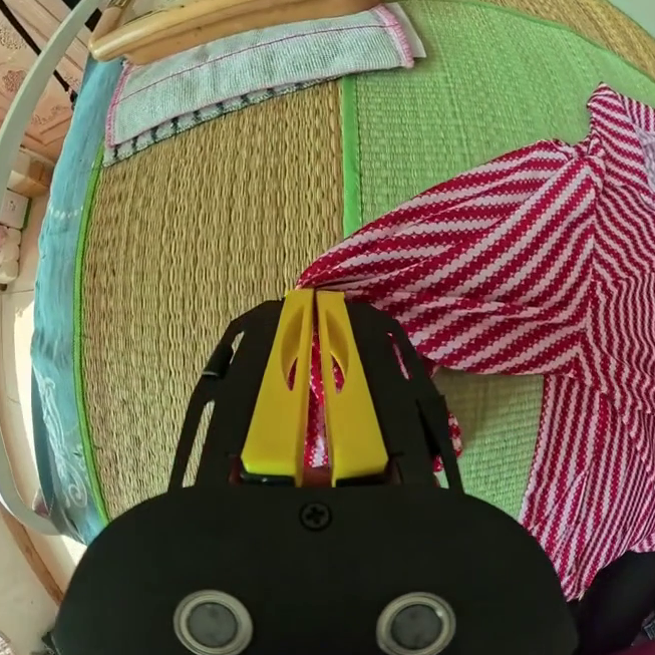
Question: camera to point column 209, row 186 distance pls
Report lengths in inches.
Answer: roughly 9 inches

Question: So how far away from us is point column 217, row 225 in this picture, in inches?
Answer: roughly 9 inches

Question: Point column 179, row 272 — depth, in inches?
Answer: roughly 9 inches

